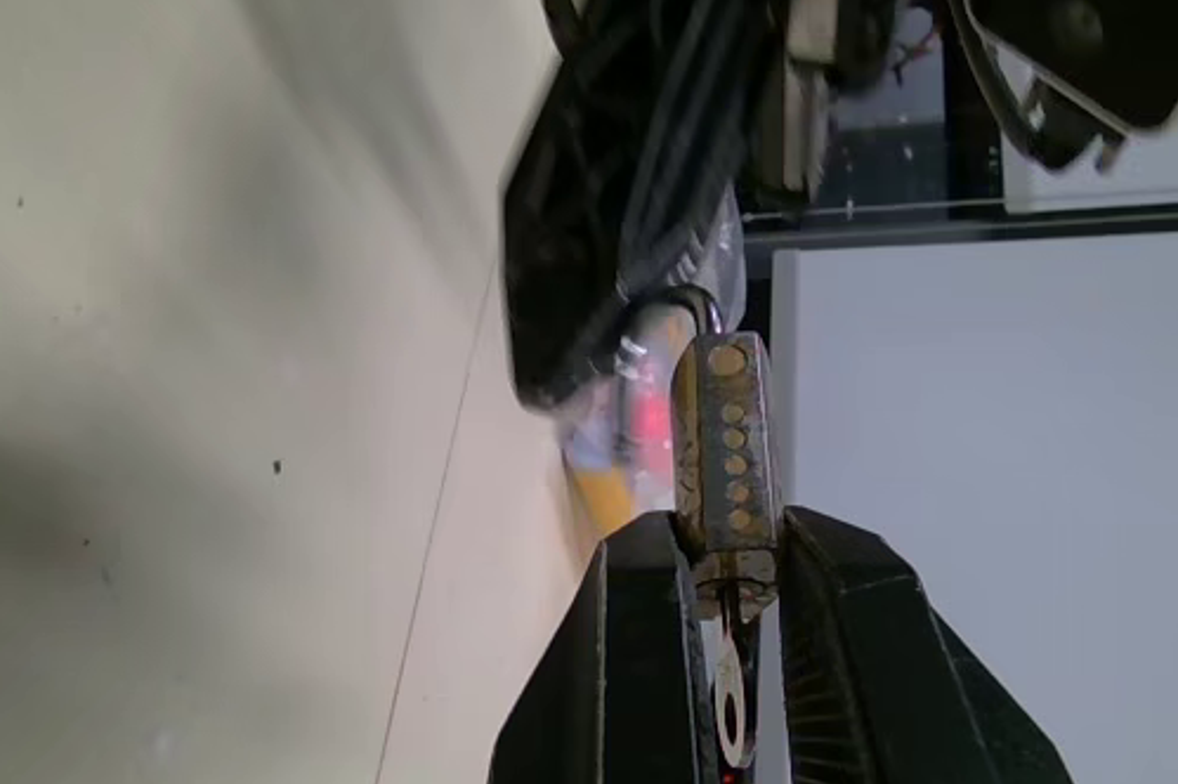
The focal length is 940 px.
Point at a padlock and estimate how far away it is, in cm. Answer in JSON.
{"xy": [723, 452], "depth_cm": 10.1}
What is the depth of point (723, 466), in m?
0.10
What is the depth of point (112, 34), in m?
0.15
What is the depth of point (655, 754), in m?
0.06
